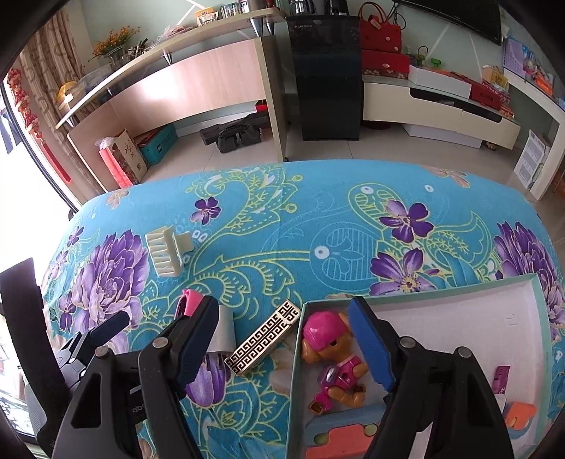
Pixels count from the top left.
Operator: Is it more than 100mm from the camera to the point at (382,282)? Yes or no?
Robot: Yes.
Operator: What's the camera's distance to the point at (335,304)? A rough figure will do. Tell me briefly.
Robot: Around 160mm.
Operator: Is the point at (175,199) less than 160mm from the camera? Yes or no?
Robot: No.
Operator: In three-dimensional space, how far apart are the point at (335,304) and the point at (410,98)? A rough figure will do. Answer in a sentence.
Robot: I get 1211mm.
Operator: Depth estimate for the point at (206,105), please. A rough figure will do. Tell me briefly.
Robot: Roughly 1089mm from the viewpoint.
